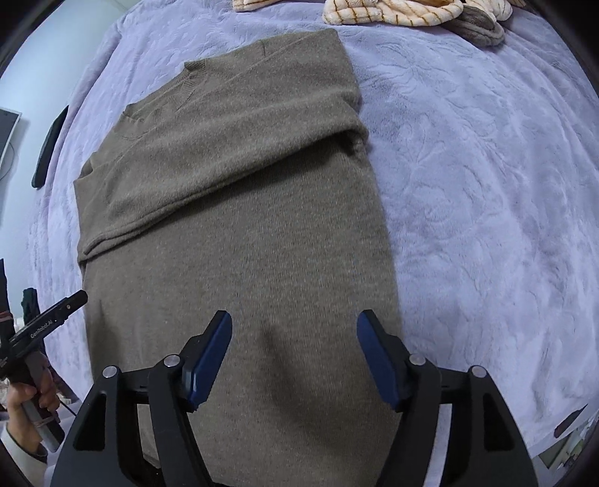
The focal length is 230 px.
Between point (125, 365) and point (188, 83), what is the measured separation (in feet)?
1.13

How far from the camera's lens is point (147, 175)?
0.20 meters

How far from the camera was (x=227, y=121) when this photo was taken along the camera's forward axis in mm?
177

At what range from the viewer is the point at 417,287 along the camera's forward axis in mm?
143

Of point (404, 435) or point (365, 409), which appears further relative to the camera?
point (365, 409)

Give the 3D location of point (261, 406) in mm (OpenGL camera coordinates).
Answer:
(-26, -112, -146)

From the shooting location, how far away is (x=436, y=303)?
13.9cm

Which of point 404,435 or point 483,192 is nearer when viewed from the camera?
point 404,435

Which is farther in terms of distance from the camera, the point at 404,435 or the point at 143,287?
the point at 143,287

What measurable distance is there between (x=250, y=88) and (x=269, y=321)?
208 millimetres

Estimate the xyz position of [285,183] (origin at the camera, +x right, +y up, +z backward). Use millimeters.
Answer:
(-8, 52, -158)

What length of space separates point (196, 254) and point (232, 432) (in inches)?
6.07

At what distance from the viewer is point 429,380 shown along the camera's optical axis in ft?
0.20

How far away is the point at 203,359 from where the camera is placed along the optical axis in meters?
0.08

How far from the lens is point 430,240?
0.464ft

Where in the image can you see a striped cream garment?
(389, 9)

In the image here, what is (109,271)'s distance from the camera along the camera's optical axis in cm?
21.1

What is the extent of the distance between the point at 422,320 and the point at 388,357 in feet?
0.28
